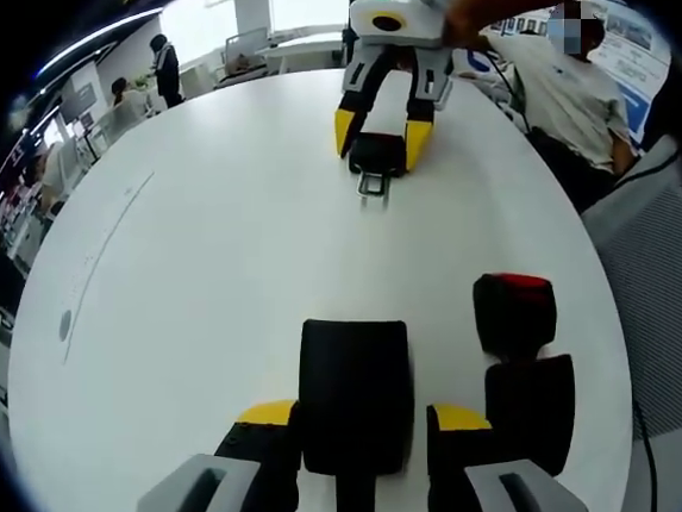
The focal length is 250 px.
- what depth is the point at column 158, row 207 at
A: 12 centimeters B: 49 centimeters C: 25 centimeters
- C: 25 centimeters
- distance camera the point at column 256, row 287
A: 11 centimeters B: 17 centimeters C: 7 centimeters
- B: 17 centimeters
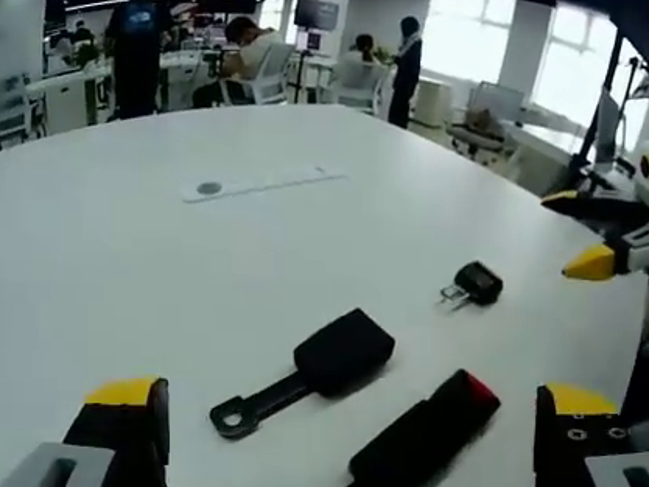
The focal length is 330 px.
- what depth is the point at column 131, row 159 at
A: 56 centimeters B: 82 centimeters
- A: 56 centimeters
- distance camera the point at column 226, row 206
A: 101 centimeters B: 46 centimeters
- B: 46 centimeters
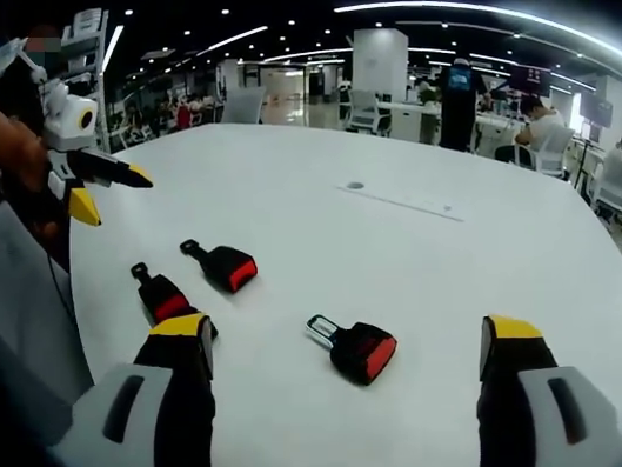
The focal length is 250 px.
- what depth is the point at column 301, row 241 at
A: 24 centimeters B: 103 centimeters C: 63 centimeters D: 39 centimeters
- D: 39 centimeters
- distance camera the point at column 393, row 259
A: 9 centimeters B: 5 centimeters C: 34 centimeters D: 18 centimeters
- C: 34 centimeters
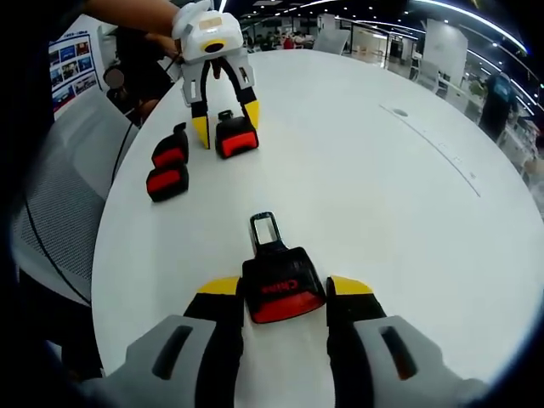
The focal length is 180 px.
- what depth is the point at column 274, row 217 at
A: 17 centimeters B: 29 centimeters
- A: 17 centimeters
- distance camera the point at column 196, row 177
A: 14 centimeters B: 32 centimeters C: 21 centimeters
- C: 21 centimeters
